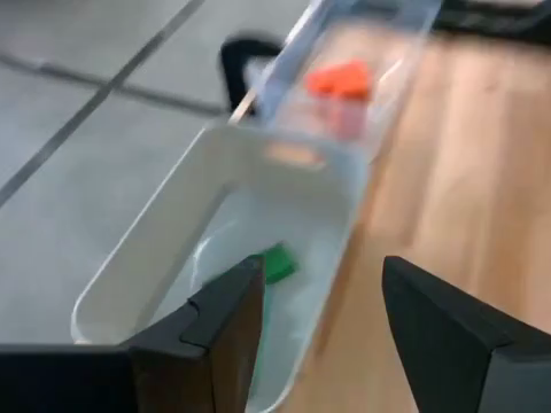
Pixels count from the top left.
1. Say how far the surface at column 266, row 75 is from the surface at column 369, row 32. [inches] Number only.
7.1
2. how far behind the surface at column 36, row 178, depth-wise, is the surface at column 195, row 34, in inches? Number only.
20.3
3. Please tell me the depth of the surface at column 374, row 391 as seen from the camera. [inches] Number only.
9.8
4. Checking: how far is the surface at column 369, row 32 from my camera right now, in inches? Number only.
18.4
